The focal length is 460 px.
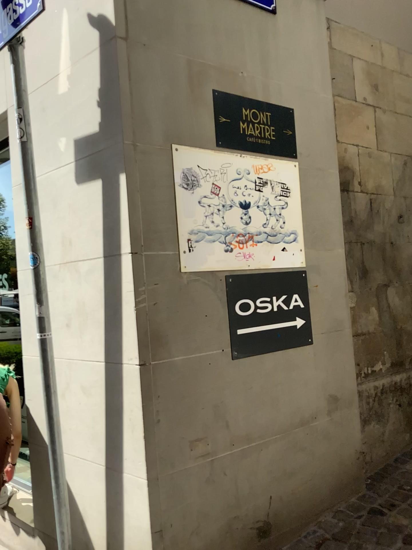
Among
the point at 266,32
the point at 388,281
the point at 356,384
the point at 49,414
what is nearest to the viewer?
the point at 49,414

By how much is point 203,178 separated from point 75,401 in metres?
1.22

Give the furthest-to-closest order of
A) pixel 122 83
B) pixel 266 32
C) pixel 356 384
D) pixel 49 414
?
pixel 356 384, pixel 266 32, pixel 49 414, pixel 122 83

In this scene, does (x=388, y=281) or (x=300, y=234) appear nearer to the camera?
(x=300, y=234)

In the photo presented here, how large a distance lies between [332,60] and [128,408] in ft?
8.06

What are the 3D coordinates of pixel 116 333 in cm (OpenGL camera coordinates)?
(-39, -26, -196)

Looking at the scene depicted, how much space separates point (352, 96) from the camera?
2.99 meters

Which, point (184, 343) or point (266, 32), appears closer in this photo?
point (184, 343)

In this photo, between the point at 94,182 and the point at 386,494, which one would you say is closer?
the point at 94,182

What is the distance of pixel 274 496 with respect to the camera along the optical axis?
2236mm

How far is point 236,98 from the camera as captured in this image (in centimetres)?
227

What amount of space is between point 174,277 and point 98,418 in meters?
0.73

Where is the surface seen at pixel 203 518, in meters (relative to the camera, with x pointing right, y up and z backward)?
(-0.01, -1.06, -1.99)

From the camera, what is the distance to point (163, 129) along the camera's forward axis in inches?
78.8

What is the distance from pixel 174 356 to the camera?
1.96 meters

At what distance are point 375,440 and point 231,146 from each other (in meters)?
2.00

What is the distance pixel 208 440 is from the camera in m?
2.03

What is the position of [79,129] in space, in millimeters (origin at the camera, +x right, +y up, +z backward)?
(-587, 665, -2100)

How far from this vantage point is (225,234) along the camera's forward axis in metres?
2.16

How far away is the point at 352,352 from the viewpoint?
2.68m

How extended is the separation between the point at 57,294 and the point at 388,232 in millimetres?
2180

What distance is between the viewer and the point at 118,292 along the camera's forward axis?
1948mm

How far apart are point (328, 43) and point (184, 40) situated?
1233 mm
